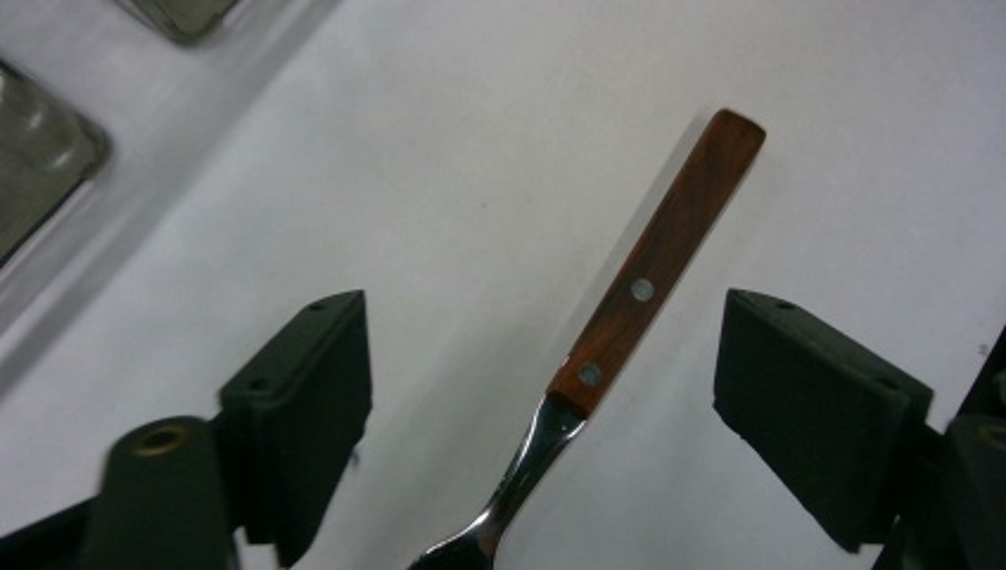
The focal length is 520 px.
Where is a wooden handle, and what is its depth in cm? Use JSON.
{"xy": [658, 264], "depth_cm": 14.1}
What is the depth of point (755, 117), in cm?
15.9
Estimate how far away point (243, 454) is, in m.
0.064
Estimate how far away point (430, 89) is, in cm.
15.8
